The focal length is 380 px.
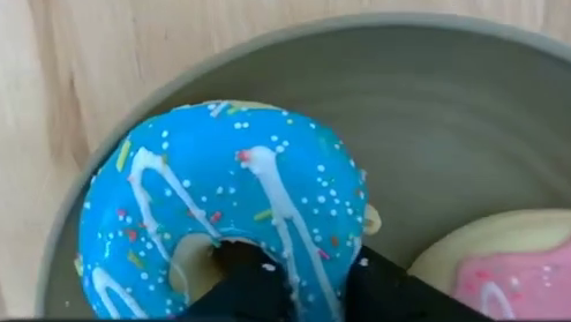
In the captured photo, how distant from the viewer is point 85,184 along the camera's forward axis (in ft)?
0.39

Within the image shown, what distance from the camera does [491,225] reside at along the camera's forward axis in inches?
4.07

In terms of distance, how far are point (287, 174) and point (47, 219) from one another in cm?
9.2

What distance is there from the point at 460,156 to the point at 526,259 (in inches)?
1.23

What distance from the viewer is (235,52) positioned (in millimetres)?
106

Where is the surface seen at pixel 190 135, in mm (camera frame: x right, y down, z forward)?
(-21, -6, 82)

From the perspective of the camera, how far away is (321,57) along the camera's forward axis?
0.11m

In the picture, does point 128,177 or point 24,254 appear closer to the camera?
point 128,177

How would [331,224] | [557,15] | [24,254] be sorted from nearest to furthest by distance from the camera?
[331,224], [557,15], [24,254]

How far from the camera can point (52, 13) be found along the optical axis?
10.6cm

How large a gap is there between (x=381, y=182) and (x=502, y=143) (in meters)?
0.04

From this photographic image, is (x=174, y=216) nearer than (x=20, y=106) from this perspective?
Yes

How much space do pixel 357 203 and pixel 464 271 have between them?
4.0cm

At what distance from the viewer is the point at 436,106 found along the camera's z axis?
107mm

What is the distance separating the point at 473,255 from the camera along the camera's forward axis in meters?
0.10

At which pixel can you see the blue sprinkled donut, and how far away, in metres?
(227, 223), 0.081 metres

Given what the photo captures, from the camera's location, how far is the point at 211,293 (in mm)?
65

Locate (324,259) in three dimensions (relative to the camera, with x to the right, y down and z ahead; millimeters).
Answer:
(8, 21, 78)

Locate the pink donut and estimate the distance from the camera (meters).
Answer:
[545,275], 0.091 meters

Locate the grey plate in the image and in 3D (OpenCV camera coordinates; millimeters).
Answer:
[452, 107], at (47, -15, 107)
